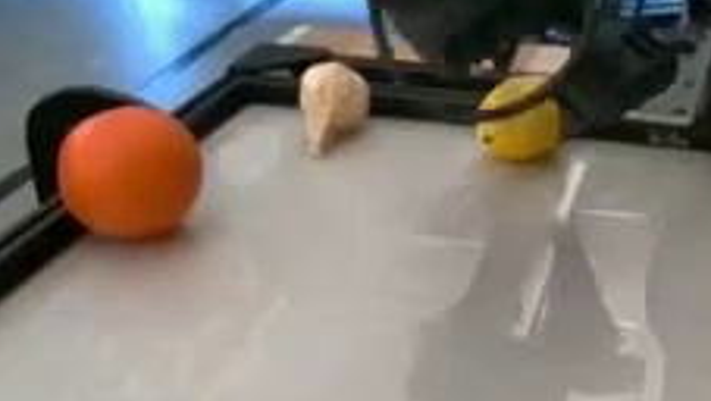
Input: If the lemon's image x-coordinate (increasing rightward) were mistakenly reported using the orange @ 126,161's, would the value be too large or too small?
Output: too small
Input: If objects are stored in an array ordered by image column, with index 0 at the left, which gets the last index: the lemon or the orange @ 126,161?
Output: the lemon
